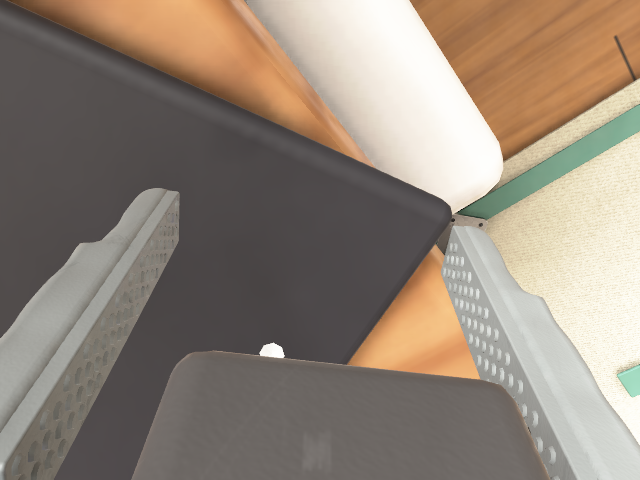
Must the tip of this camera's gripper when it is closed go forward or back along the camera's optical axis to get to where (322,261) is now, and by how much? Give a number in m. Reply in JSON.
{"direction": "forward", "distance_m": 0.057}

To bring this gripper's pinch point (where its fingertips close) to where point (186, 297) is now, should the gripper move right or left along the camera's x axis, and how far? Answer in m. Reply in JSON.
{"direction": "left", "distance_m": 0.055}

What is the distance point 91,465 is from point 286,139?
21.7cm

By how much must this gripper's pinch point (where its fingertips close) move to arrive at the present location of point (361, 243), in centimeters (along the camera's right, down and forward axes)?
(1.8, 0.3, 5.2)

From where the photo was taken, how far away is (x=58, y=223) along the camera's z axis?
215 mm

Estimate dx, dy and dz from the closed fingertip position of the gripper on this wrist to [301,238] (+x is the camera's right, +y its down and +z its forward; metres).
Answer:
(-0.006, 0.002, 0.050)

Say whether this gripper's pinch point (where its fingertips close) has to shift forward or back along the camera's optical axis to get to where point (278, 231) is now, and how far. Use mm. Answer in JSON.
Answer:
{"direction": "forward", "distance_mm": 48}

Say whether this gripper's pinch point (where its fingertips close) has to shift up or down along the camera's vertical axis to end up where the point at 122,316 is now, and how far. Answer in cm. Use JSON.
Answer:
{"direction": "down", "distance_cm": 1.8}

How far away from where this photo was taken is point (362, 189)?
207mm

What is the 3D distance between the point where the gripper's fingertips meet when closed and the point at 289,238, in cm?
5.1

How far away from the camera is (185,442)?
0.04m

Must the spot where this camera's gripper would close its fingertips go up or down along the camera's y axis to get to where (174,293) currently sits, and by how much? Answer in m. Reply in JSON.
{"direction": "down", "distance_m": 0.025}

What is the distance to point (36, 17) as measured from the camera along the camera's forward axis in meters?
0.18

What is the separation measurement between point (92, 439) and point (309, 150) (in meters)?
0.20

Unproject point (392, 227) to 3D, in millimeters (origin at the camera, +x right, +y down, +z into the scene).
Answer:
(28, -5, 216)

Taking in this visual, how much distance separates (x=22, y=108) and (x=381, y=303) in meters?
0.15

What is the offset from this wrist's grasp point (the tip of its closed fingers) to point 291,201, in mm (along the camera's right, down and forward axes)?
(-9, -12, 41)

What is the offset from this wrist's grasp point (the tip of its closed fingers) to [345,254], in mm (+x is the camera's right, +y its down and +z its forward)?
(12, 8, 55)

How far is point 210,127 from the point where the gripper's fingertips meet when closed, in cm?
5.7

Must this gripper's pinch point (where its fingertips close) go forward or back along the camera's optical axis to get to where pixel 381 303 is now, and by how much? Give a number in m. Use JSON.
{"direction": "forward", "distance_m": 0.069}
